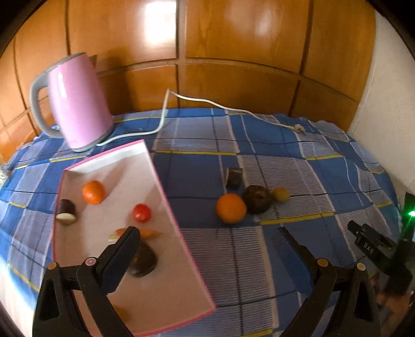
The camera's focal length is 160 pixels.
By my estimate, the spot at <282, 293> is 140 mm from the camera.
The loose orange seen at <231, 208> appears at a camera distance of 191 mm.
From the viewpoint of this photo, the spot at <275, 184> is 266 mm away.
The pink tray seen at <170, 250> is at a depth of 174 mm.
Looking through the camera, the spot at <94, 271> is about 55 mm away.
